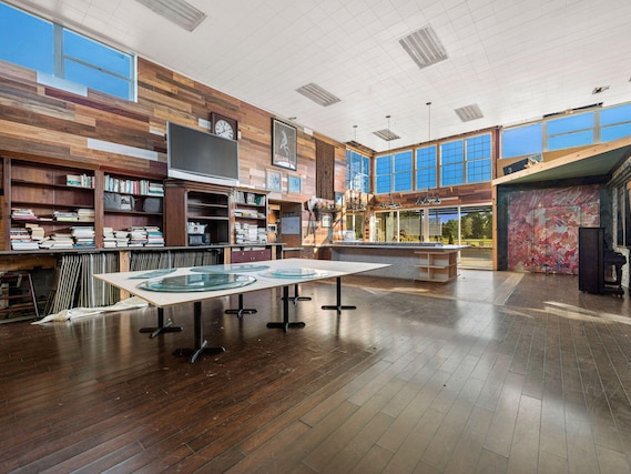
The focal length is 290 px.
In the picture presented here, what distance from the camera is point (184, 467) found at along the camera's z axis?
130 centimetres

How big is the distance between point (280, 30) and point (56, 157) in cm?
399

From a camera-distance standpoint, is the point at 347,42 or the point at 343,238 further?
the point at 343,238

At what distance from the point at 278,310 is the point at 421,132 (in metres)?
8.24

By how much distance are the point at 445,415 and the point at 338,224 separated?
345 inches

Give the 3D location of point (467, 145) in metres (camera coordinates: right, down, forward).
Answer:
(5.30, -3.18, 10.08)

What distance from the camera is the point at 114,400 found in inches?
73.3

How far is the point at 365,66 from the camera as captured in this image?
574 cm

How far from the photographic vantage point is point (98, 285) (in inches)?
164

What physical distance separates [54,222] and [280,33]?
15.1 feet

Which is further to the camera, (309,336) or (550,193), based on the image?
(550,193)

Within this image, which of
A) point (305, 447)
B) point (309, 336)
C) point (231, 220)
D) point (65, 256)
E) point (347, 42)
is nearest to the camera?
point (305, 447)

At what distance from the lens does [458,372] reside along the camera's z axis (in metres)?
2.26

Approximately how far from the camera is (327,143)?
974 cm

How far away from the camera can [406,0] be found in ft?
13.6

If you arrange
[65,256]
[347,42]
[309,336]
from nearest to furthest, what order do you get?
1. [309,336]
2. [65,256]
3. [347,42]

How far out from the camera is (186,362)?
2442 millimetres

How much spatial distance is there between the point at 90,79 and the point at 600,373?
7.37m

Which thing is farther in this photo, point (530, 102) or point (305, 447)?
point (530, 102)

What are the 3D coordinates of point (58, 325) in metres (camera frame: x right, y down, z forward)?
(-3.14, 1.08, 3.44)

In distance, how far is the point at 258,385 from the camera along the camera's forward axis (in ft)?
6.74

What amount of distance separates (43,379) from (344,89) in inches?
274

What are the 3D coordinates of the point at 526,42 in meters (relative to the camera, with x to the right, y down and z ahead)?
(3.68, -3.39, 5.06)
